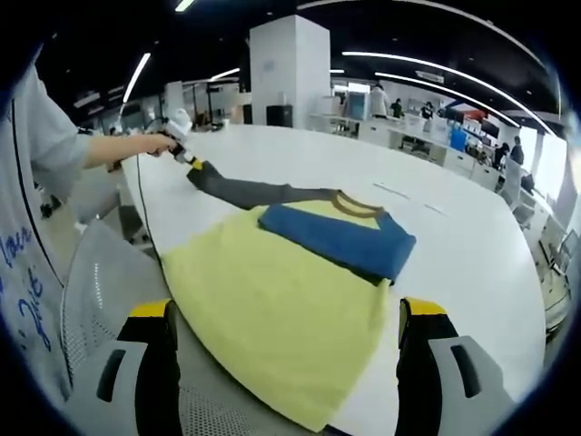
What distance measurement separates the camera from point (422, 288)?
249 millimetres

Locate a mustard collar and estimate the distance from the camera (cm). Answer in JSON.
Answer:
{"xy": [356, 205], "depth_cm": 44.8}

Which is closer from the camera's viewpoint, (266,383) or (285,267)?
(266,383)

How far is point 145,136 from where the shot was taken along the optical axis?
34.9 centimetres

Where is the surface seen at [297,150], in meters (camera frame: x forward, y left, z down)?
(0.844, -0.045, -0.315)

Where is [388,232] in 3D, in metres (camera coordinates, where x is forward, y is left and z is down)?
(0.360, -0.208, 0.029)

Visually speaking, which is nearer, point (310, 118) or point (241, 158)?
point (241, 158)

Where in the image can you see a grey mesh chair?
(100, 282)

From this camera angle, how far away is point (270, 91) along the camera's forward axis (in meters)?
2.67

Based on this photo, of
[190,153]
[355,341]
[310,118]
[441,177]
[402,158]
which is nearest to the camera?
[355,341]

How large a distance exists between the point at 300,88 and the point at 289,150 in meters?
2.32

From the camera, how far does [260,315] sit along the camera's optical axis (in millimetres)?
234

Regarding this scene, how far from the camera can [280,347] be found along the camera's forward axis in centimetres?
19.6

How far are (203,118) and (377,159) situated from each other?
6.27 meters

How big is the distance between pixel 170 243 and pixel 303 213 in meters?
0.30

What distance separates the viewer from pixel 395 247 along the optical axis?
0.32 meters

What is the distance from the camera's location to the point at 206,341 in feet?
0.64

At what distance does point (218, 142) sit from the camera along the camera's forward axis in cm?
107.7

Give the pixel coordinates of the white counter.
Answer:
(454, 236)

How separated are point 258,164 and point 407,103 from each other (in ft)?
21.70
